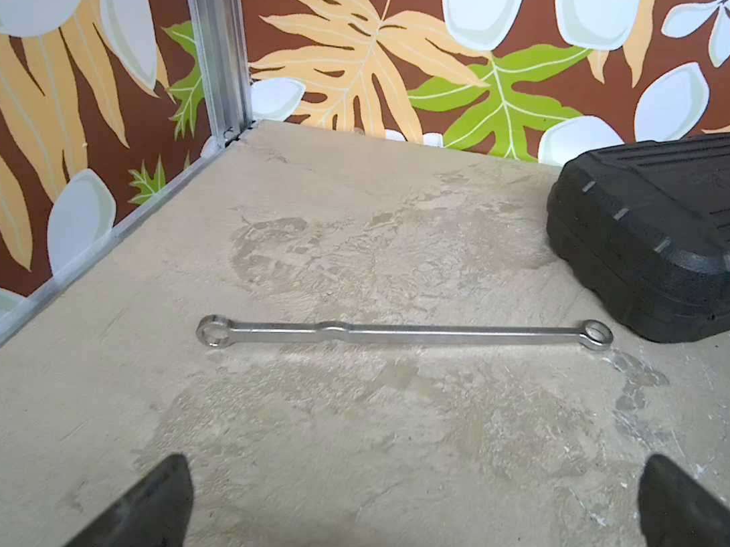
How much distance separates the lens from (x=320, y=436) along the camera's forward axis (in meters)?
0.23

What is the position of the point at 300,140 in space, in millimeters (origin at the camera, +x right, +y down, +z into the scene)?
(-64, -130, 466)

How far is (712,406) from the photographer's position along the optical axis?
0.24m

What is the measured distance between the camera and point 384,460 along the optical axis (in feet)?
0.72

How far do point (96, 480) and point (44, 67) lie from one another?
10.38 inches

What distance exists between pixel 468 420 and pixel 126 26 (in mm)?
394

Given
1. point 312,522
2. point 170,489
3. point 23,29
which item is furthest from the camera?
point 23,29

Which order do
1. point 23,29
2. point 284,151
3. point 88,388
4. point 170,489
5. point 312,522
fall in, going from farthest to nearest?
1. point 284,151
2. point 23,29
3. point 88,388
4. point 312,522
5. point 170,489

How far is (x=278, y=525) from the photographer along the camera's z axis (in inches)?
8.00

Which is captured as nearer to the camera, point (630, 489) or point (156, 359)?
point (630, 489)

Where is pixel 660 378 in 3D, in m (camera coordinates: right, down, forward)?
(0.172, 0.057, 0.249)

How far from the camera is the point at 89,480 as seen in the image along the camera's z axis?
0.718 feet

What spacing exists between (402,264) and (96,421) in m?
0.19

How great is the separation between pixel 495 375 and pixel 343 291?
110 millimetres

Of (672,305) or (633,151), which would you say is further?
(633,151)

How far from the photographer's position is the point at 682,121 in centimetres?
41.9

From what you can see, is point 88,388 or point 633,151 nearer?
point 88,388

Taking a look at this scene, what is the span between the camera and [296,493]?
0.695 ft

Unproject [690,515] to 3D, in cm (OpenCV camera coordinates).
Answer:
(5.7, 4.0, 7.7)

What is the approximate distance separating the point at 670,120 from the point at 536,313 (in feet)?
0.98

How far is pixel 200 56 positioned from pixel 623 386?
1.591 ft

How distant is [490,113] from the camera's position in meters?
0.47

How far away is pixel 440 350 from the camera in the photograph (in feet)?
0.88
